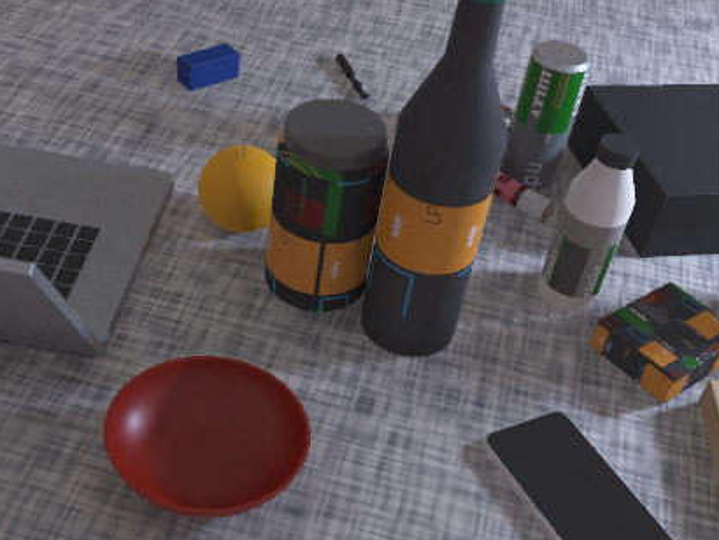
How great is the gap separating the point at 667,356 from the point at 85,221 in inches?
18.92

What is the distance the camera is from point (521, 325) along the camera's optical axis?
86.8 cm

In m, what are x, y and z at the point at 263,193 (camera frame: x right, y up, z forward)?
(-0.079, 0.063, 0.869)

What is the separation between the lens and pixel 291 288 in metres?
0.828

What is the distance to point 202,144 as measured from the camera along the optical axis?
1004 millimetres

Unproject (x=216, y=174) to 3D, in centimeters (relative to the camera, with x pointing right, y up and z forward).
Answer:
(-11.8, 7.9, 86.9)

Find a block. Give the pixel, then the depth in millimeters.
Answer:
[207,67], 1070 millimeters

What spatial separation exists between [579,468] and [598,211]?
0.667ft

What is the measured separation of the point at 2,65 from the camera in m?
1.064

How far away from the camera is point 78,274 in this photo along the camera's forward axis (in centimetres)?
82.2

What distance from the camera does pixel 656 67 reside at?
1244 mm

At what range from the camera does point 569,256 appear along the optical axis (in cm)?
85.9

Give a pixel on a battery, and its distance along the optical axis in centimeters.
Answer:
(523,198), 97.7 centimeters

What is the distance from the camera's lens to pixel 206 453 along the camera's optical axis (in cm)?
71.4

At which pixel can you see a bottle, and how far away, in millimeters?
(441, 179), 715 millimeters

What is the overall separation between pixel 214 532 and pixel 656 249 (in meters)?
0.495
